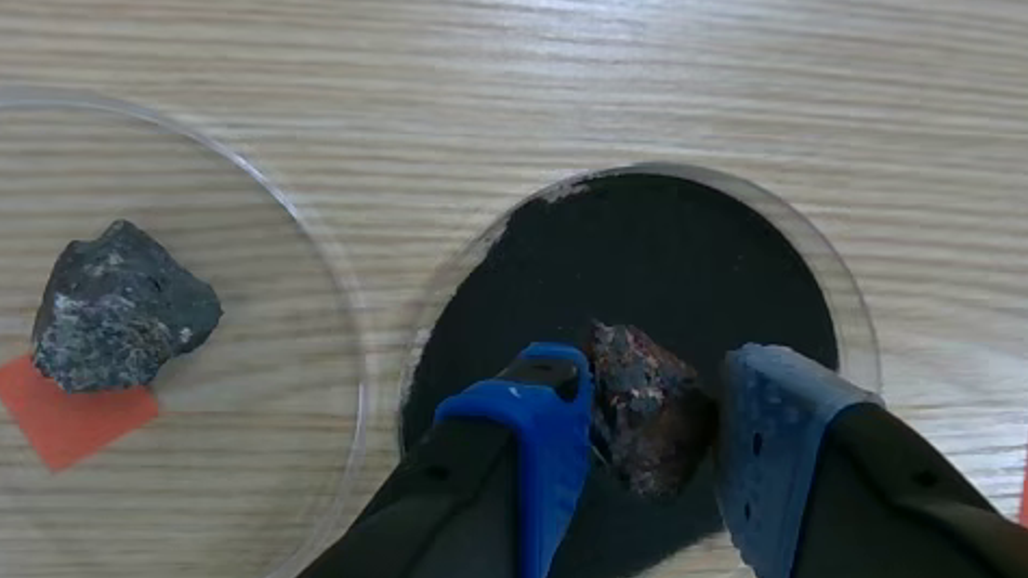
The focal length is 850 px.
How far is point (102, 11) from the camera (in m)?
0.133
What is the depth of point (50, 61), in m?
0.133
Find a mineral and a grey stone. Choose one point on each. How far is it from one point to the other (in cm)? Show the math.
Mineral: at (639, 401), depth ~ 14.7 cm
Grey stone: at (124, 306), depth ~ 12.3 cm
Gap in the image plane ~ 7.8 cm
Depth gap = 14.7 - 12.3 = 2.4 cm
Distance = sqrt(gap in the image plane**2 + depth gap**2) = sqrt(7.8**2 + 2.4**2) = 8.2 cm
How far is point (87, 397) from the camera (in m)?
0.143
